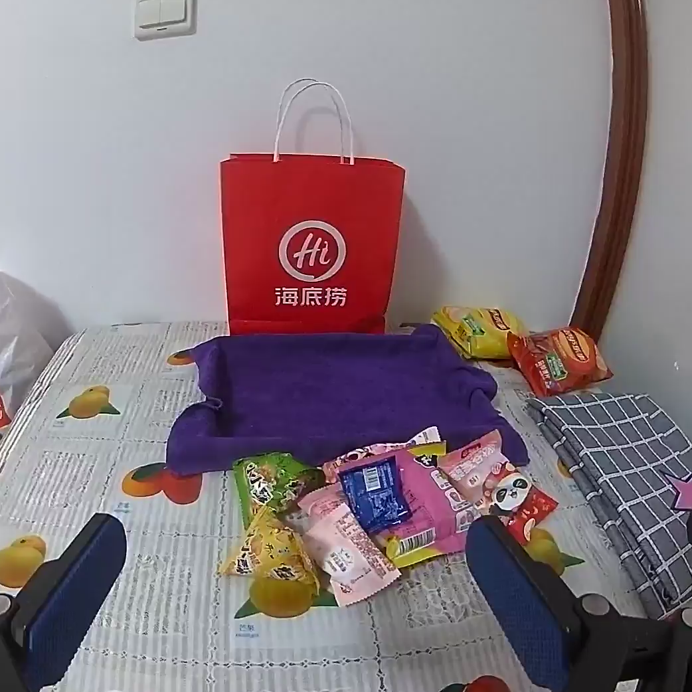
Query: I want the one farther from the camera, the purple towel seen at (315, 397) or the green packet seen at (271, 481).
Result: purple towel
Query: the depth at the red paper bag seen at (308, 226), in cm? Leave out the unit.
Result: 47.2
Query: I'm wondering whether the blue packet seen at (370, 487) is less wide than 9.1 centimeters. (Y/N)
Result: Y.
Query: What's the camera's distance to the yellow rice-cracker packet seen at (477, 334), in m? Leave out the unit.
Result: 0.568
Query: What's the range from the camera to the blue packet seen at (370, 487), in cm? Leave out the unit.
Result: 33.9
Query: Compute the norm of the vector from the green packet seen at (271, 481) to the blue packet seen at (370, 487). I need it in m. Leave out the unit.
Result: 0.086
